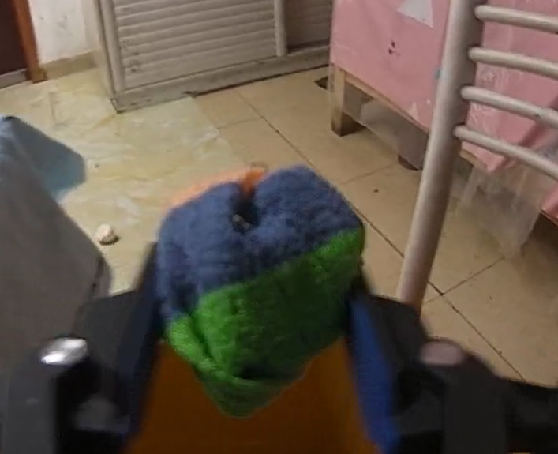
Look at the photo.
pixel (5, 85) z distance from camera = 2.12 meters
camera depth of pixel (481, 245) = 1.24 meters
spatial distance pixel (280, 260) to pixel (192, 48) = 1.92 meters
